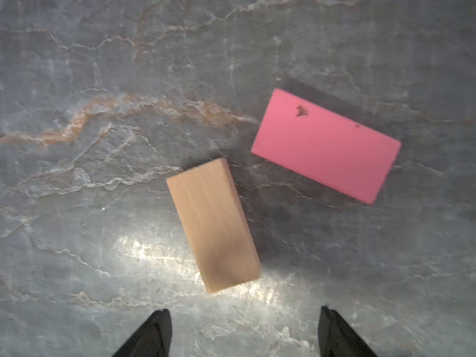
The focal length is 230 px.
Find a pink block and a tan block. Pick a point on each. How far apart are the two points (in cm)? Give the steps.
Pink block: at (326, 145), depth ≈ 10.1 cm
Tan block: at (213, 224), depth ≈ 11.2 cm
Offset across the image ≈ 6.2 cm
Depth offset = 11.2 - 10.1 = 1.1 cm
Straight-line distance = sqrt(offset across the image^2 + depth offset^2) = sqrt(6.2^2 + 1.1^2) = 6.3 cm
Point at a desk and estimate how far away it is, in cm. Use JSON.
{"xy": [22, 210], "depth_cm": 13.5}
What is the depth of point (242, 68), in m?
0.113
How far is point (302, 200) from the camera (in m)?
0.121
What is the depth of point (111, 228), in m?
0.132
